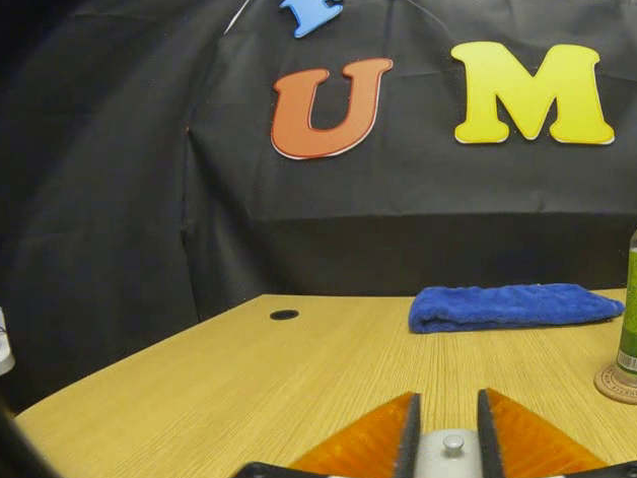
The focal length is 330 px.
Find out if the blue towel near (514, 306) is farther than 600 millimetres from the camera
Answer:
No
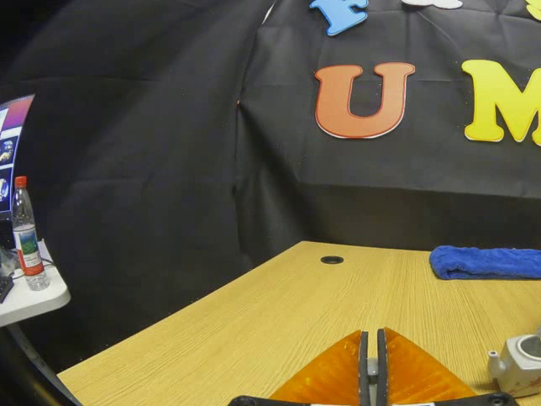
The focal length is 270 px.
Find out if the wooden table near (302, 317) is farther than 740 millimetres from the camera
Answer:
No
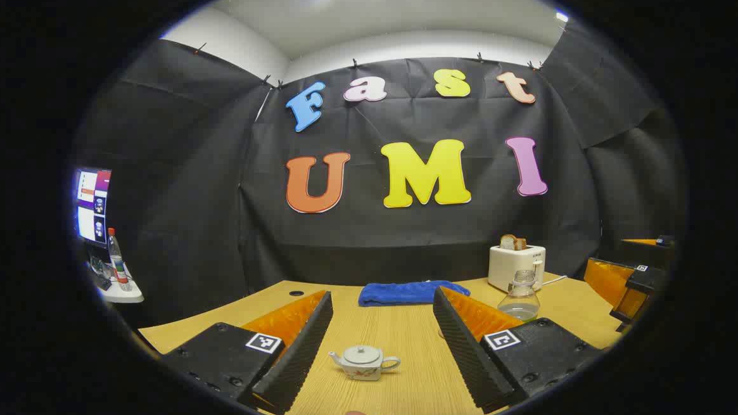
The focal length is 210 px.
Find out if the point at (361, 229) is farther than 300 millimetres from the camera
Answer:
Yes
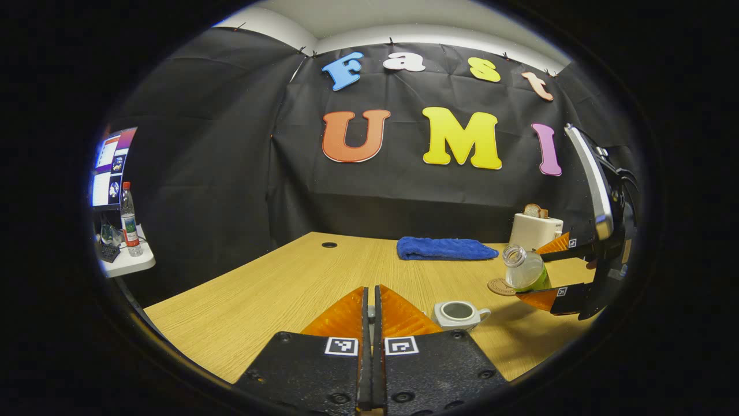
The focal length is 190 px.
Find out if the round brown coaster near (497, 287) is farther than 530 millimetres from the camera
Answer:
No
